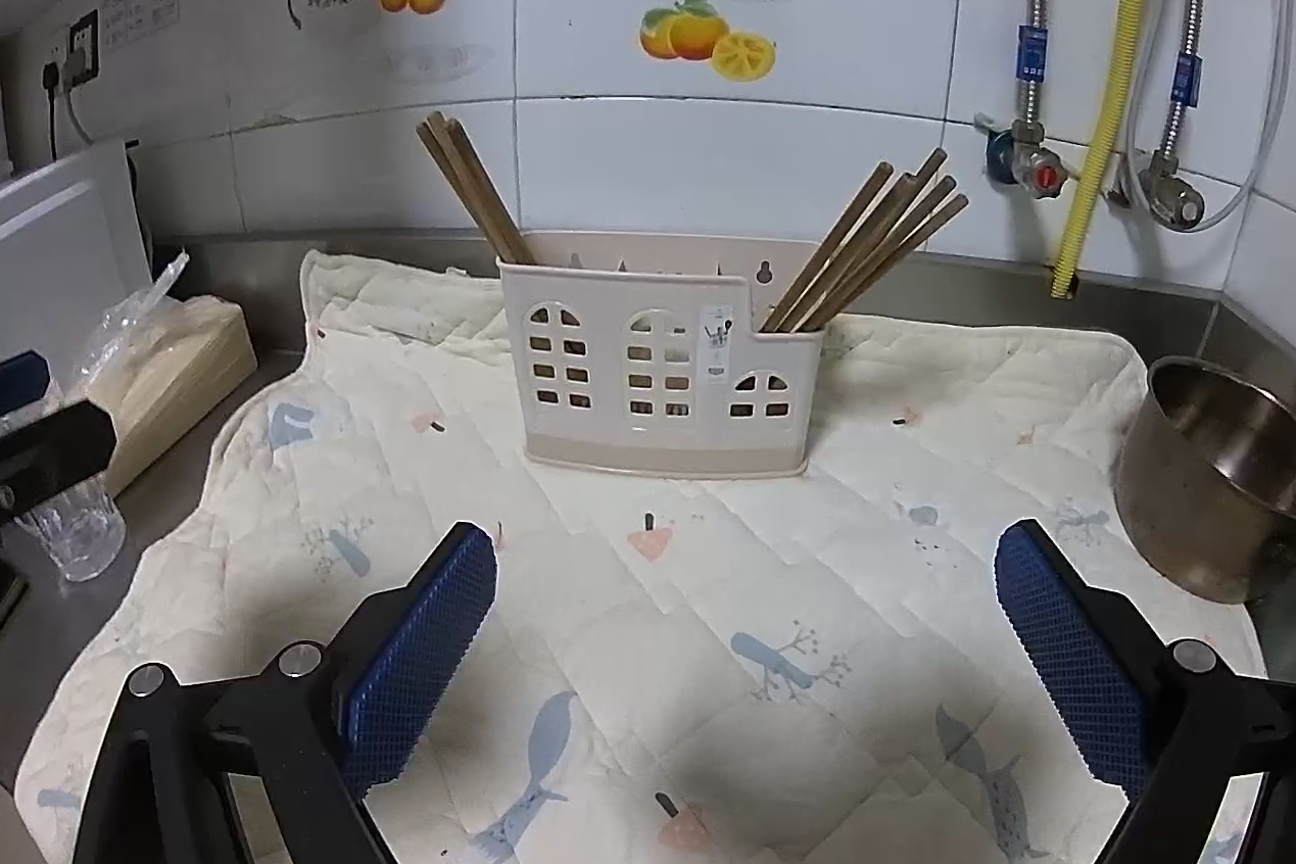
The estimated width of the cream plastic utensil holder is 7 inches.
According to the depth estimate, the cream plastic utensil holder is 14 inches from the camera.
